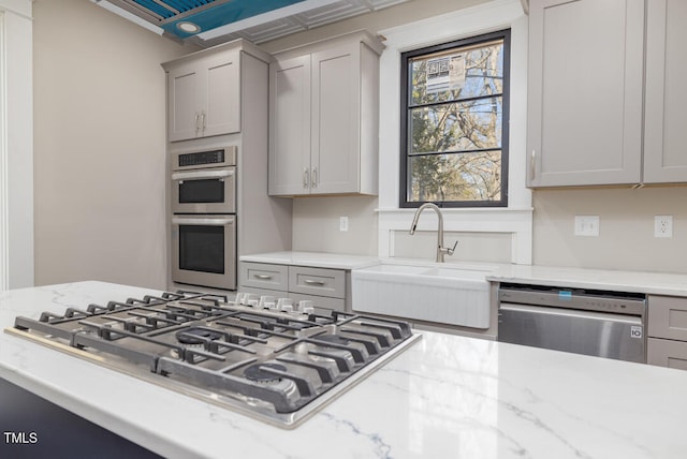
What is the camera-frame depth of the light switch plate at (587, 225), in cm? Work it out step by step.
Edge pixels: (574, 225), (599, 225)
Actual size across the line of sight ≈ 14.6 cm
Size in pixels = 599 − 574 = 25 px
Focal length ≈ 410 px
Distance = focal length × actual size / size in pixels = 410 × 14.6 / 25 = 239.4 cm
